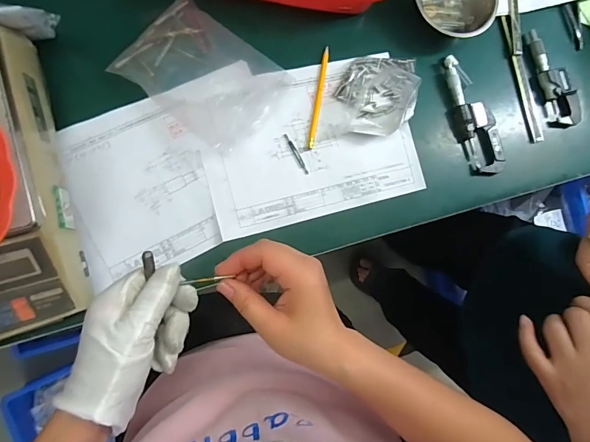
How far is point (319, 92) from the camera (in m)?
0.547
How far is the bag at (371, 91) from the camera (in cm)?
54.7
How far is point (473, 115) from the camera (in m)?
0.579
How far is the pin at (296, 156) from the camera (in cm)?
54.1
